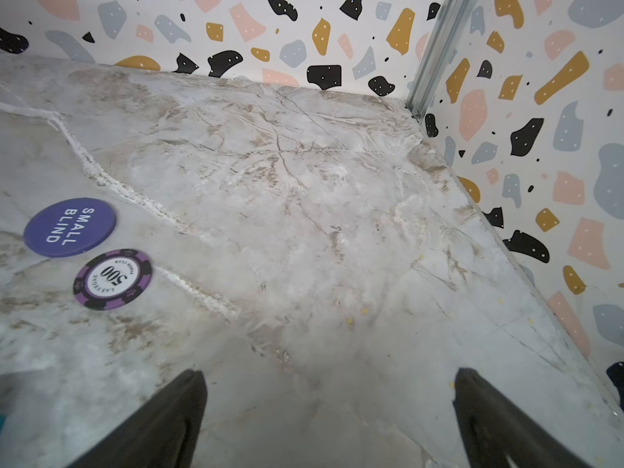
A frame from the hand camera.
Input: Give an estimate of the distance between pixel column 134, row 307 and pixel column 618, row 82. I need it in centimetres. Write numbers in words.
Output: Forty-one centimetres
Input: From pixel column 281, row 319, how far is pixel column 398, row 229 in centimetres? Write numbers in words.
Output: Thirteen centimetres
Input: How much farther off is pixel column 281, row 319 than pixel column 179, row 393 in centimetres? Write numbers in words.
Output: Nine centimetres
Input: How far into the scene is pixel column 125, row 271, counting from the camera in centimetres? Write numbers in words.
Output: Eighteen centimetres
